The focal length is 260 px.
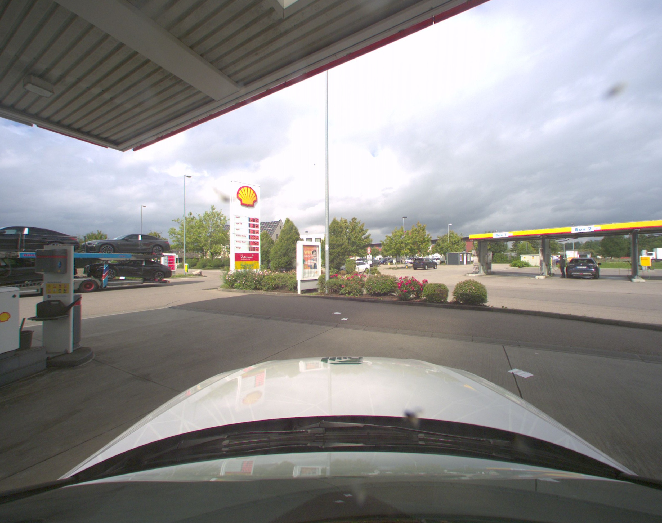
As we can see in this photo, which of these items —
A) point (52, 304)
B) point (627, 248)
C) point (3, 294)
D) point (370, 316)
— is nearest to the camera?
point (3, 294)

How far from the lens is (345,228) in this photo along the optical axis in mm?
30706

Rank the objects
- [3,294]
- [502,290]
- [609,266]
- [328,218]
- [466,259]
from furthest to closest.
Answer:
[466,259], [609,266], [502,290], [328,218], [3,294]

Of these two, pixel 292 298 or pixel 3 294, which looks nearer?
pixel 3 294

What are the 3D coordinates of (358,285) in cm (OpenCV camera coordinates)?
(118, 99, 1087)

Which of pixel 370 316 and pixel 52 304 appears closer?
pixel 52 304

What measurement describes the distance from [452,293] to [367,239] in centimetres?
2292

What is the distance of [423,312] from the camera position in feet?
25.4

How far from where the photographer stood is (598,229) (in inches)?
651

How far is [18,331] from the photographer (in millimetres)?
3586

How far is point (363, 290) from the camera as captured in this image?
11.1 metres

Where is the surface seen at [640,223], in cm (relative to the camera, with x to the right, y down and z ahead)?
(1904, -233, 1521)

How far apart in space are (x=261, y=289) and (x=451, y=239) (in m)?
45.6

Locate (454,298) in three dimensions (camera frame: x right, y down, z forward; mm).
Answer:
(4148, 1217, 8461)

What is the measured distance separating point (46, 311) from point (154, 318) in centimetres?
385

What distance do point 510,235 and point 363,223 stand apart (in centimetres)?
1552

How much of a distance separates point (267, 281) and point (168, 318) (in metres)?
6.17

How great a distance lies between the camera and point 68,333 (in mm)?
4372

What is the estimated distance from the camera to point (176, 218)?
6940cm

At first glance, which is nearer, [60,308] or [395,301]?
[60,308]

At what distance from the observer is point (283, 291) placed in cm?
1359

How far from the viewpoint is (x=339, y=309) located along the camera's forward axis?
839 centimetres

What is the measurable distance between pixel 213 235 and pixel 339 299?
57706mm
